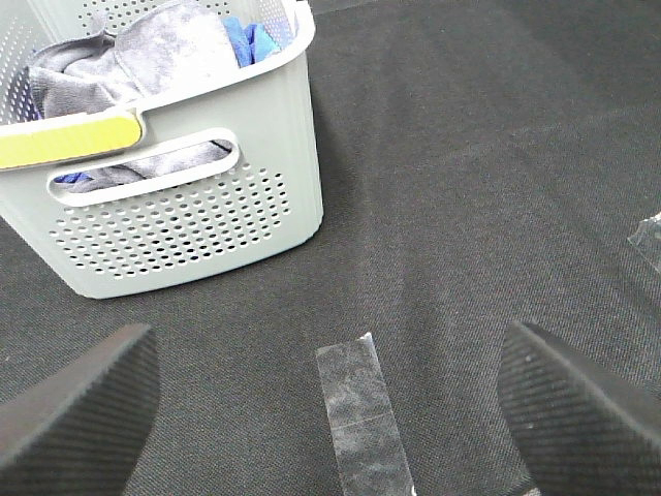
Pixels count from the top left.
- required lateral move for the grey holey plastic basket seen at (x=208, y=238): Left.
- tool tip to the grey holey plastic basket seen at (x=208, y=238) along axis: 270 millimetres.
